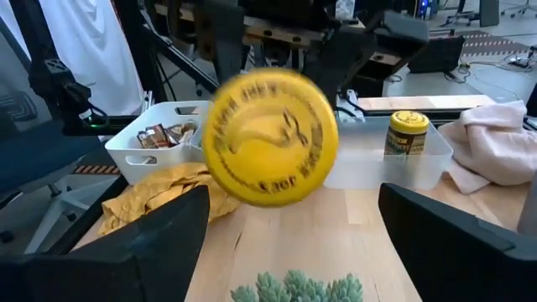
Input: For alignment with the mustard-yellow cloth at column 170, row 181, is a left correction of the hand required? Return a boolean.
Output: True
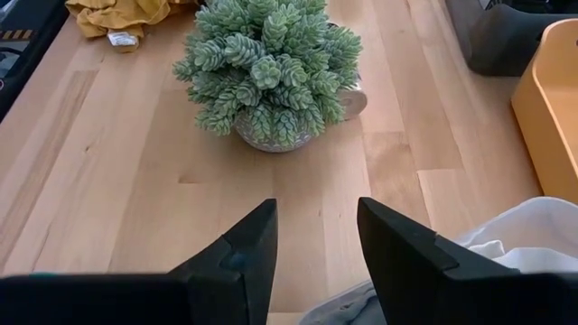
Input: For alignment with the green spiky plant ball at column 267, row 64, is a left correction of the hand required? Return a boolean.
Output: True
